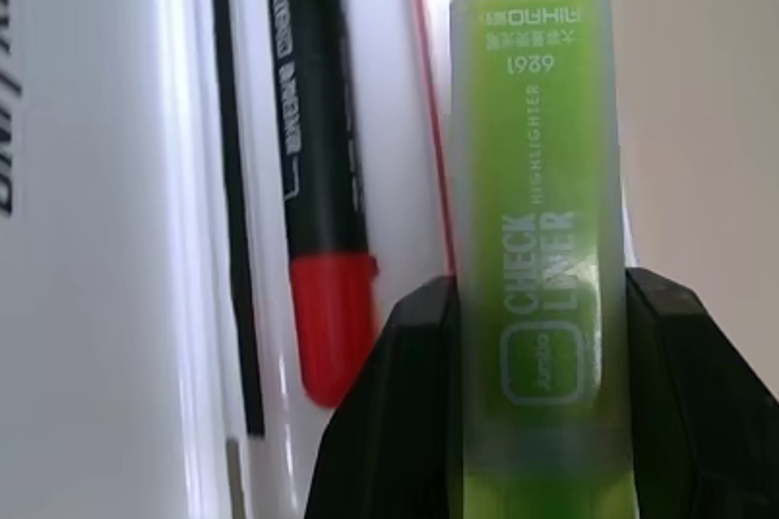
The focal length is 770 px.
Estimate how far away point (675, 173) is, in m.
0.171
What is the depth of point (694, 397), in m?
0.086
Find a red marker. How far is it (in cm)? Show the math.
Position in the image: (326, 235)
Edge pixels: (279, 141), (352, 135)
Size in pixels = √((352 − 279)² + (141 − 135)²) = 73 px
Physical size ≈ 1.6 cm
Depth = focal length × physical size ÷ size in pixels = 770 × 1.6 ÷ 73 = 16.9 cm
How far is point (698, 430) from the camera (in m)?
0.082
